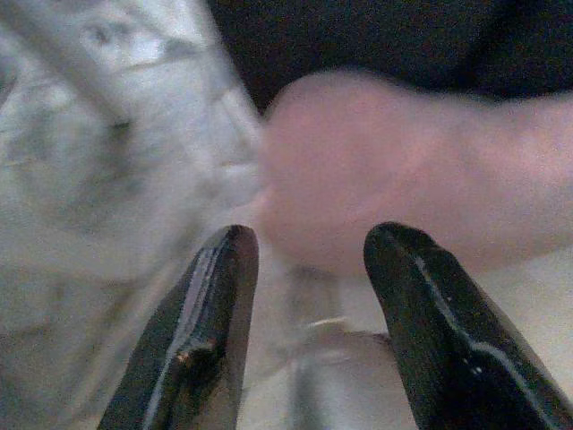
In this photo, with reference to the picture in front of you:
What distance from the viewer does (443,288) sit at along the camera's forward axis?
0.07 meters

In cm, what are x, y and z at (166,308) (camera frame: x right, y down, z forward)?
(-2.2, 1.7, 6.4)

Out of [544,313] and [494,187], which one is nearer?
[494,187]

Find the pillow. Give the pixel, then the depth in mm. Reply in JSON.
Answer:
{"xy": [394, 169], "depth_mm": 278}

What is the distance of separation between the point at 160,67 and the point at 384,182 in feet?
1.92

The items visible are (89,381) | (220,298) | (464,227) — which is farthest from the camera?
(89,381)

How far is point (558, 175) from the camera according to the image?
28.3 cm

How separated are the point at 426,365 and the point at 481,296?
0.02 m

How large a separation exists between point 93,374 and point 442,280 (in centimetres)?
63.5

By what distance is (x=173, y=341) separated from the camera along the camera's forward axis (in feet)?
0.19

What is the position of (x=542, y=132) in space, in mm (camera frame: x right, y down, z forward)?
(197, -64, 282)

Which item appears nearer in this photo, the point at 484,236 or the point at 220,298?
the point at 220,298

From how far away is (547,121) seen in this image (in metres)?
0.28

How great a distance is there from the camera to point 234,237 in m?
0.08

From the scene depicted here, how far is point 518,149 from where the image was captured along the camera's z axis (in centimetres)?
28.0

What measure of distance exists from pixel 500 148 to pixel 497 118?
2.7 cm

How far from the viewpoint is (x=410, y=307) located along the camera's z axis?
0.07m

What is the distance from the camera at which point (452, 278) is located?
0.221ft
